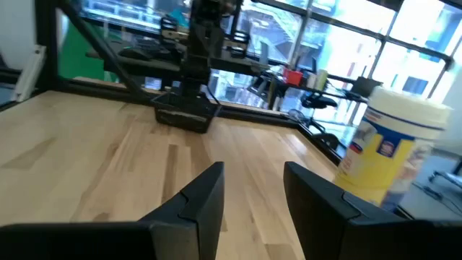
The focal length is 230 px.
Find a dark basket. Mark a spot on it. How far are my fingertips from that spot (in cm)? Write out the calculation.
Where the fingertips would meet: pixel (258, 170), depth ≈ 10.9 cm
Dark basket: pixel (186, 113), depth ≈ 55.5 cm
Forward = object depth - fingertip depth = 55.5 - 10.9 = 44.6 cm
Right of the fingertips ≈ -12.8 cm
Down from the fingertips ≈ -5.9 cm
Distance = √(forward² + right² + down²) = √(44.6² + (-12.8)² + (-5.9)²) = 46.8 cm
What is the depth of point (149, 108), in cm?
64.8
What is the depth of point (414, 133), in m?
0.33
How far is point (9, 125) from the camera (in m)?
0.41
